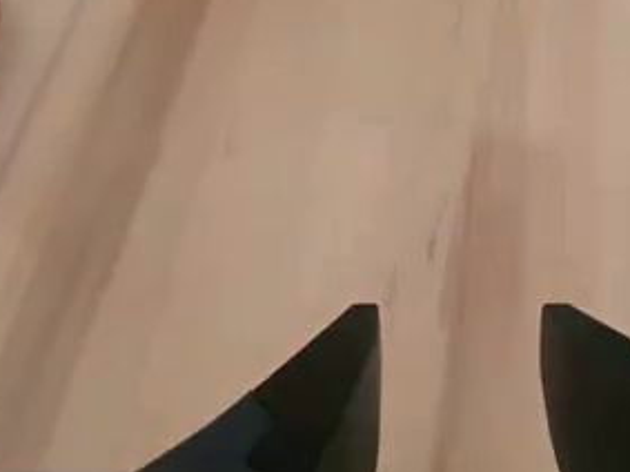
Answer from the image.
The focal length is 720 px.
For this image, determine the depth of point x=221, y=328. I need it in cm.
23.8
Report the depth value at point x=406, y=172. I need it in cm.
25.3
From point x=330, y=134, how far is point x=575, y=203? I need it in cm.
9.0
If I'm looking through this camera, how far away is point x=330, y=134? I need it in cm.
26.1
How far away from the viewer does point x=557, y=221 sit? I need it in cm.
24.1
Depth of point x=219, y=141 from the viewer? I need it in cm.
26.3
